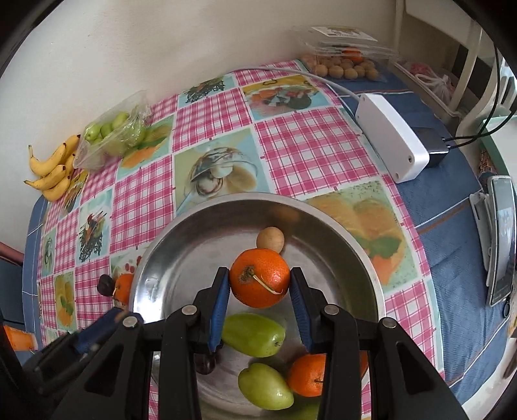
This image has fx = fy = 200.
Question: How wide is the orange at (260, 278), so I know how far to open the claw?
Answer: 3.4 cm

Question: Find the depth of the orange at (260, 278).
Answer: 10.3 cm

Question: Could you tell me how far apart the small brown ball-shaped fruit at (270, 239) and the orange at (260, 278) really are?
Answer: 6.7 cm

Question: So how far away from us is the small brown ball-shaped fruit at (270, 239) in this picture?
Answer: 16.8 cm

